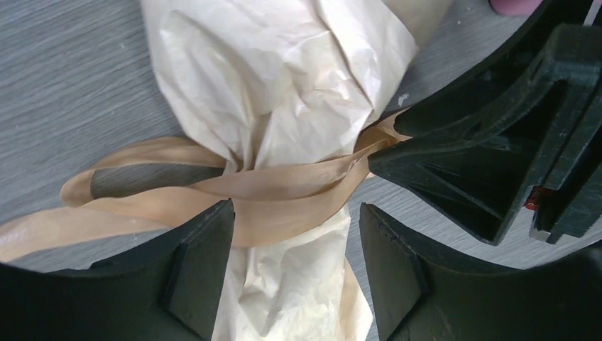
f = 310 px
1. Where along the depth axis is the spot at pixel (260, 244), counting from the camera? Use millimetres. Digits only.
161
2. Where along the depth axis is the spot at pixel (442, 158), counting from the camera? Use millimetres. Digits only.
147
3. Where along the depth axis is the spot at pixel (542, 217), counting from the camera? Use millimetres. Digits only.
135
